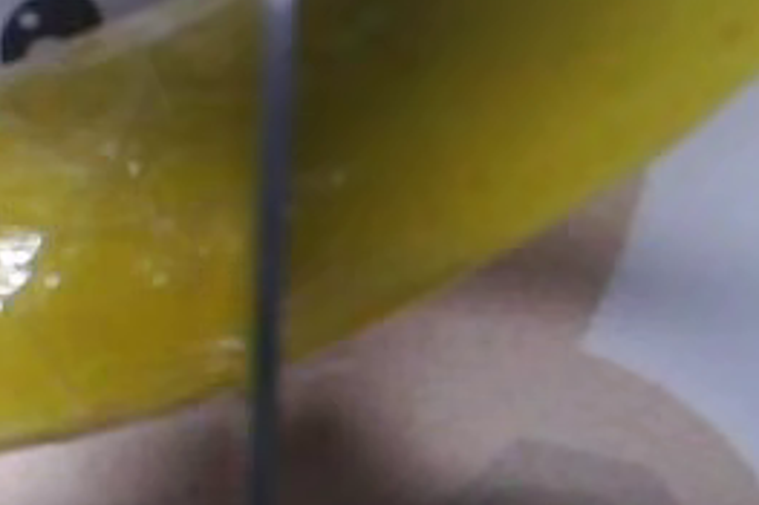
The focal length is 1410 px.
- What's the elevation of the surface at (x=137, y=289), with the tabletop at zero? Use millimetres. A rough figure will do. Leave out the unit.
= 31
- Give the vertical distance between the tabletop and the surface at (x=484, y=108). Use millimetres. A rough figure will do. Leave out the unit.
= 26
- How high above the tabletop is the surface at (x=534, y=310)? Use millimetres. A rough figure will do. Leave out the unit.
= 0
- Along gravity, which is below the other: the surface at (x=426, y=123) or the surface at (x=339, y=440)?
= surface at (x=339, y=440)
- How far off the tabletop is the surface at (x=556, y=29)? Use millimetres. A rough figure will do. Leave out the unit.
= 26
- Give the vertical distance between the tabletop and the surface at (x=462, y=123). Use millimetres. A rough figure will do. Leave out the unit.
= 26
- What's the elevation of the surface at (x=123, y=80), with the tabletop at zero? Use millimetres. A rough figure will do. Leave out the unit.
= 28
